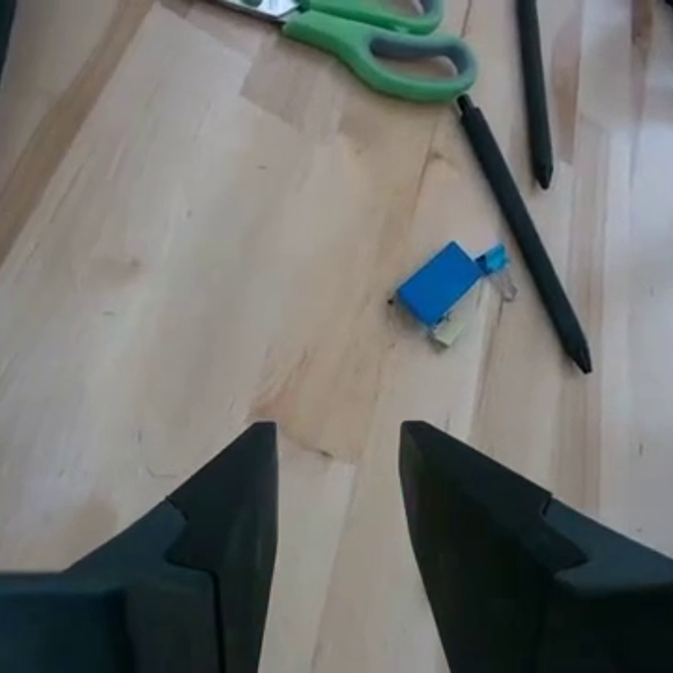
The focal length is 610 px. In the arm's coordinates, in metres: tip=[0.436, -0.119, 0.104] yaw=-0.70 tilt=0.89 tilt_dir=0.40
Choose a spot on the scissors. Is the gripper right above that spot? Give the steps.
Scissors: pixel (365, 34)
Spot straight below the gripper: (177, 511)
Offset right in the picture ≈ 0.063 m
Offset up in the picture ≈ 0.209 m
Picture right, in the arm's axes = (cos(yaw), sin(yaw)) = (cos(-0.70), sin(-0.70)) = (0.765, -0.644)
Picture up, in the arm's axes = (-sin(yaw), cos(yaw)) = (0.644, 0.765)
Move = offset right × picture right + offset up × picture up = 0.063 × (0.765, -0.644) + 0.209 × (0.644, 0.765) = (0.183, 0.119) m
Target = tip + move = (0.436, -0.119) + (0.183, 0.119) = (0.619, 0.000) m
Length of the move = √(0.183² + 0.119²) = 0.218 m
Lined up (within 0.02 m)? 0.218 ≥ 0.02, so no
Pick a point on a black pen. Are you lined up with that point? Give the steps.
Black pen: pixel (569, 329)
Spot straight below the gripper: (177, 511)
Offset right in the picture ≈ 0.174 m
Offset up in the picture ≈ 0.089 m
Picture right, in the arm's axes = (cos(yaw), sin(yaw)) = (cos(-0.70), sin(-0.70)) = (0.765, -0.644)
Picture up, in the arm's axes = (-sin(yaw), cos(yaw)) = (0.644, 0.765)
Move = offset right × picture right + offset up × picture up = 0.174 × (0.765, -0.644) + 0.089 × (0.644, 0.765) = (0.190, -0.044) m
Target = tip + move = (0.436, -0.119) + (0.190, -0.044) = (0.626, -0.163) m
Length of the move = √(0.190² + (-0.044)²) = 0.195 m
Lined up (within 0.02 m)? 0.195 ≥ 0.02, so no
